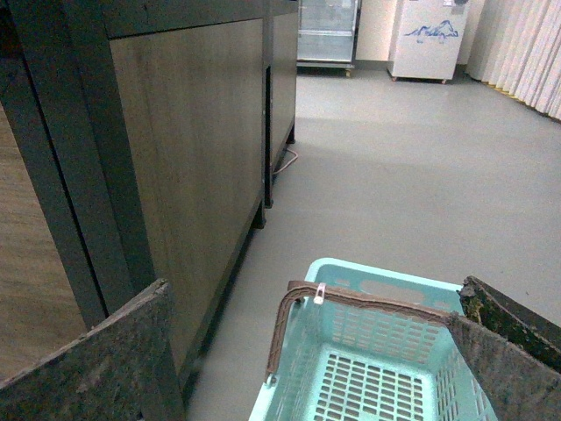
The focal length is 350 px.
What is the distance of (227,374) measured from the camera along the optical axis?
634 mm

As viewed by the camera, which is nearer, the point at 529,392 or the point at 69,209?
the point at 529,392

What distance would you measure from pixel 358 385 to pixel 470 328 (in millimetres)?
602

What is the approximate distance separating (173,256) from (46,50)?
0.274m

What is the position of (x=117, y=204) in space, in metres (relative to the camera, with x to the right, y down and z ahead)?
(-0.137, -0.009, 0.293)

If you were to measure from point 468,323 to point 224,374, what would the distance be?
62.0 cm

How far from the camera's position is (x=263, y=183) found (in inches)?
41.11

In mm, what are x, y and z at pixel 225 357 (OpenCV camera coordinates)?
(-104, 270, 663)

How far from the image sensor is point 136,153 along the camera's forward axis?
1.104 feet

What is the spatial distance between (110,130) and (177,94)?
0.535 feet

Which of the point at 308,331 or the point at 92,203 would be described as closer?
the point at 92,203

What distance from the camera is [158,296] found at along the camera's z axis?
0.090m

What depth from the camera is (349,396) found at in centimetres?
60.5

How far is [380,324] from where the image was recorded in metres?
0.613

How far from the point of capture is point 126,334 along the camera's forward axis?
0.246 ft

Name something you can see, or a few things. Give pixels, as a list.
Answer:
- glass-door fridge (326, 30)
- white chest (429, 39)

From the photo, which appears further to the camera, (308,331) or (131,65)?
(308,331)

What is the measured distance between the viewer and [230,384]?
61.6 cm
